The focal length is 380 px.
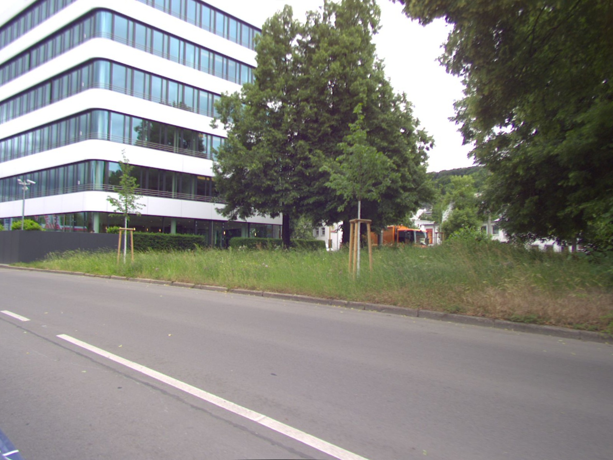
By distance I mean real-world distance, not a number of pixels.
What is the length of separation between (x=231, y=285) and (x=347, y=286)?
360 cm

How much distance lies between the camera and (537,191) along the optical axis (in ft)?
46.2

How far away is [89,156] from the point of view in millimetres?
25827

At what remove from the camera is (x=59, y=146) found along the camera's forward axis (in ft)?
93.0

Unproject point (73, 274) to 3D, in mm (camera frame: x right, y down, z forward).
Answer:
(-9850, 1834, 15589)

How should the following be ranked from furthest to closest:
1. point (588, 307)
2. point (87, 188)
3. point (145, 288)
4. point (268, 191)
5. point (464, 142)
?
point (87, 188) → point (268, 191) → point (464, 142) → point (145, 288) → point (588, 307)

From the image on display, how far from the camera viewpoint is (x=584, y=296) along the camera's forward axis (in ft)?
22.7

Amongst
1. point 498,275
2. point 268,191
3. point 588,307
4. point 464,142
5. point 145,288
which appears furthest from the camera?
point 268,191

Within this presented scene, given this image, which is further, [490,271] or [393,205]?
[393,205]

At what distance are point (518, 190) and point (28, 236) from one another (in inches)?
948

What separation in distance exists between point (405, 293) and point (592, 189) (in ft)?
27.8

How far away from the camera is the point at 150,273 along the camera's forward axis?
1339cm

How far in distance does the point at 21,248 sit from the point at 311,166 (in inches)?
653

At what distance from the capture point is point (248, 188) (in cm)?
2214

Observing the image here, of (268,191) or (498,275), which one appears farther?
(268,191)

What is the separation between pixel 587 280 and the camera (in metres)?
8.03

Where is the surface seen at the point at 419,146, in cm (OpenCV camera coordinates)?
(712, -515, 2481)

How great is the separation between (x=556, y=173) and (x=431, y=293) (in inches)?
377

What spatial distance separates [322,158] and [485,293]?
13.4 meters

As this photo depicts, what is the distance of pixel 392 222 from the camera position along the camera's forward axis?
30.0 meters

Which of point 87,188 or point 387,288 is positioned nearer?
point 387,288

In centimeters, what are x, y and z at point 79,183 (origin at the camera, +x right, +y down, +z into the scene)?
(-1649, -332, 2676)

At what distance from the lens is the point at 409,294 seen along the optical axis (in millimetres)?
8119
